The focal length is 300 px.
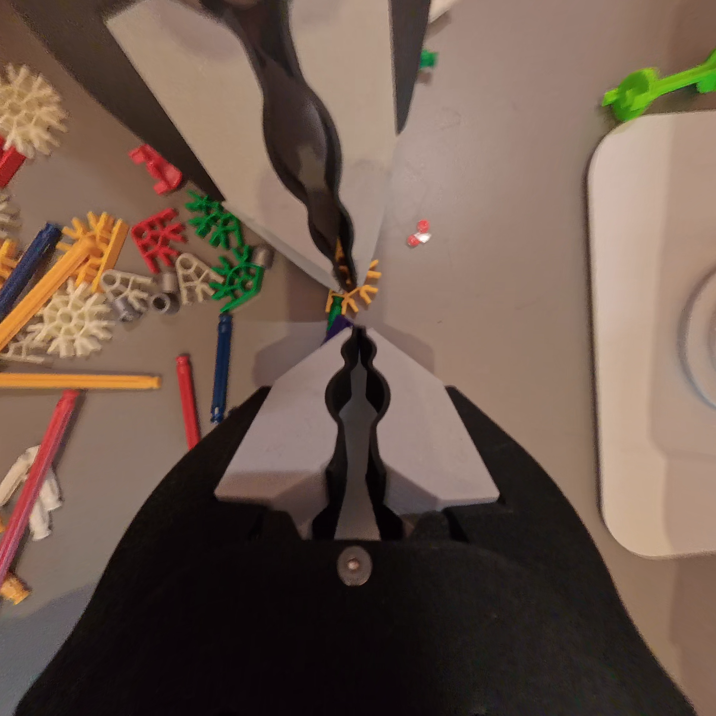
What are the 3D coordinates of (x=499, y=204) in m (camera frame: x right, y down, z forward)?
(0.073, -0.079, 0.154)

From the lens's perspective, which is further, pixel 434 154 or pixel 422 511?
pixel 434 154

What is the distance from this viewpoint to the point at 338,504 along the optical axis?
0.160m

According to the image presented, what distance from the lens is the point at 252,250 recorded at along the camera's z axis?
15.0 cm

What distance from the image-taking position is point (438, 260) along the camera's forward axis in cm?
15.6

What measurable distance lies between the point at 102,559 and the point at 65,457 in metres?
0.058

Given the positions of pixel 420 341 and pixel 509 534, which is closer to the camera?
pixel 509 534

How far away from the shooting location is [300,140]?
15.0 centimetres

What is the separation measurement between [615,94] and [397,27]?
14.3 centimetres

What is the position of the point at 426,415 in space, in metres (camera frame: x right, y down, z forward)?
(0.019, 0.016, 0.084)

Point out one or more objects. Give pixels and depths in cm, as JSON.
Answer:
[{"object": "short green rod", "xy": [335, 306], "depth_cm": 15.2}]

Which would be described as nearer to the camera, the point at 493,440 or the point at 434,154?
the point at 493,440

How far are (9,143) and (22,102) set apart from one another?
20 millimetres

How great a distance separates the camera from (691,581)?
0.552 ft

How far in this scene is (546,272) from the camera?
157mm

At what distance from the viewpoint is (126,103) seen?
73 millimetres

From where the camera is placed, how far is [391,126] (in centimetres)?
9.2

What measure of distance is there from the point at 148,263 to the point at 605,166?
0.231 meters
